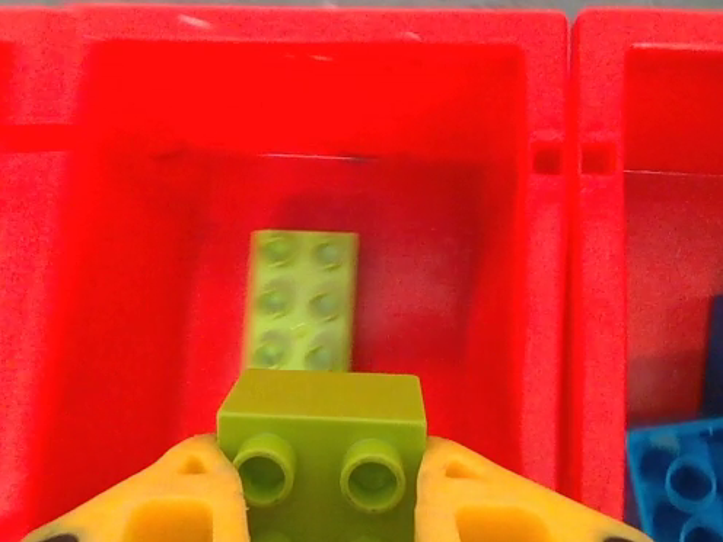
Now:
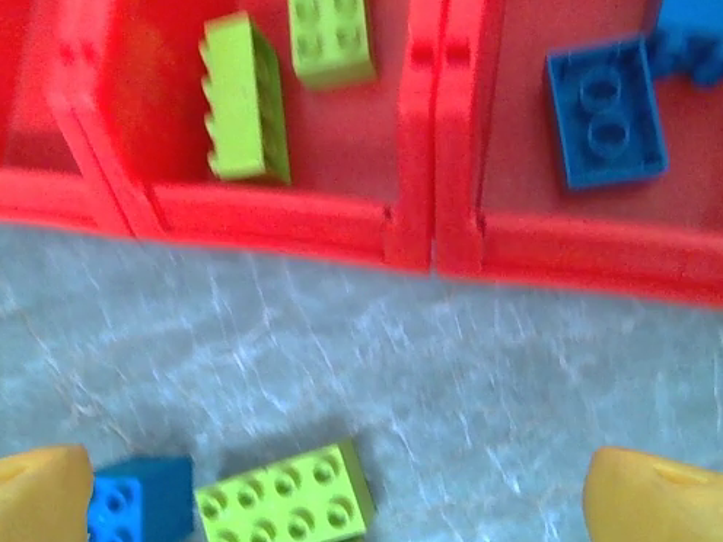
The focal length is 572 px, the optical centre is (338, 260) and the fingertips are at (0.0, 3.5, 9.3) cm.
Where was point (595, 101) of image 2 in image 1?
[686, 500]
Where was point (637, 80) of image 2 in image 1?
out of view
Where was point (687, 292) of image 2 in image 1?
out of view
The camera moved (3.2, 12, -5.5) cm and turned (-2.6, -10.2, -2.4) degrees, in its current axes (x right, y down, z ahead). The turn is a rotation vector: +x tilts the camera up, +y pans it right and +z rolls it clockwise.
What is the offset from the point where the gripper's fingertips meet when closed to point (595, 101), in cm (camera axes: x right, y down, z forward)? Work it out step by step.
Match in image 1: (686, 500)
Lens distortion: small
Corrected for the turn = (686, 500) rotated by (2.6, 10.2, 2.4) degrees = (823, 518)
Shift in y = 518 - 101 = 417 px
Pixels from centre = 518 - 260 = 258 px
Depth = (focal length * move down - pixels from centre * move ahead) / shift = (572 * 12 - 258 * (-5.5)) / 417 = (6864 - (-1419)) / 417 = 8283 / 417 = 19.9 cm
Right of the camera = (x - centre x) * depth / focal length = (595 - 338) * 19.9 / 572 = 8.9 cm
Down from the camera = (y - centre y) * depth / focal length = (101 - 260) * 19.9 / 572 = -5.5 cm
From the fingertips = (right, down, depth) - fingertips = (8.9, -5.5, 19.9) - (0.0, 3.5, 9.3) = (8.9, -9.0, 10.6) cm
Is that point where the fingertips would close? no
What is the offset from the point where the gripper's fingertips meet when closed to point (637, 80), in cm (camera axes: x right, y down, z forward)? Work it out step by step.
Match in image 1: out of view, so can't triangulate
Depth ~ 19.3 cm
Right of the camera = (x - centre x) * depth / focal length = (637 - 338) * 19.3 / 572 = 10.1 cm
Down from the camera = (y - centre y) * depth / focal length = (80 - 260) * 19.3 / 572 = -6.1 cm
From the fingertips = (right, down, depth) - fingertips = (10.1, -6.1, 19.3) - (0.0, 3.5, 9.3) = (10.1, -9.6, 10.0) cm
Is that point where the fingertips would close? no
